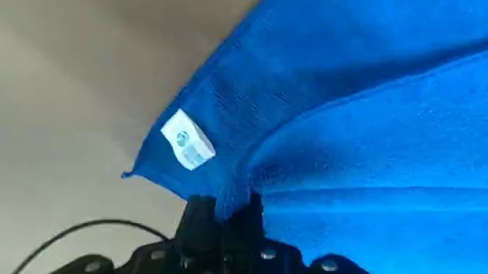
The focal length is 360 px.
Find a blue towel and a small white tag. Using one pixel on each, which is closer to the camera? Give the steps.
Blue towel: pixel (372, 98), depth ≈ 19.6 cm
Small white tag: pixel (192, 148), depth ≈ 22.1 cm
Comparison: 19.6 < 22.1
Closer: blue towel
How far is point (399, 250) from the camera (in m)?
0.24
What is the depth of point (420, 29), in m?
0.18
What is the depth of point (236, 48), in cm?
19.3
